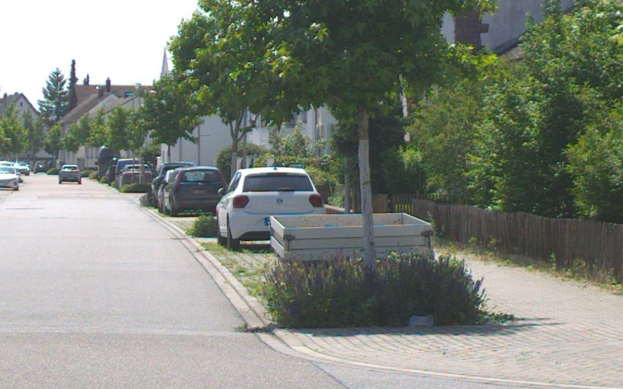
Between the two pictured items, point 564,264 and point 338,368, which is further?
point 564,264

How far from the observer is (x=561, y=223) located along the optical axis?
33.2m

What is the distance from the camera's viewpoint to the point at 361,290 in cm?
2094

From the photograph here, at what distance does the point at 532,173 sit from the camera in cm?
3291

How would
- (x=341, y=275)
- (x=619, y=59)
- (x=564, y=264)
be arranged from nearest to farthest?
(x=341, y=275) → (x=564, y=264) → (x=619, y=59)

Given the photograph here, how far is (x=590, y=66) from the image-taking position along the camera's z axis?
107 ft

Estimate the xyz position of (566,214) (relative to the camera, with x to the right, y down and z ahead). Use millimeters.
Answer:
(3755, 299, 32530)

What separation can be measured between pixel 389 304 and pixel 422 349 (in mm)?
1808

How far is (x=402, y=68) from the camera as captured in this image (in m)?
21.5

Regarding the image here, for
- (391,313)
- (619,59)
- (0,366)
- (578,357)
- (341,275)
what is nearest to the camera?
(0,366)

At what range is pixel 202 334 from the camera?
69.4 ft

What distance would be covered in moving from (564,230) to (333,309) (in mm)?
9614

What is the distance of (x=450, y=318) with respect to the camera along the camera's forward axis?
21.0 m

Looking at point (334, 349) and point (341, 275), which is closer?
point (334, 349)

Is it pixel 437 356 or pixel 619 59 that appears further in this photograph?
pixel 619 59

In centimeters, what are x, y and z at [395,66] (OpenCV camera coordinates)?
(83, -125, 2155)

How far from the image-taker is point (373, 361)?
1830 centimetres

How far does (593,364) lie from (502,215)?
57.0 feet

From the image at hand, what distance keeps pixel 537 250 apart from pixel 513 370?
1474cm

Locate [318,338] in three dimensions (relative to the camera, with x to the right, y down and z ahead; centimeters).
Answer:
(7, 135, 2075)

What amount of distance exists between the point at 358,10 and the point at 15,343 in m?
4.81

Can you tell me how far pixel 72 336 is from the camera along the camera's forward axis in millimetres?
20395

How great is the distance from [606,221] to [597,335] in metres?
7.35
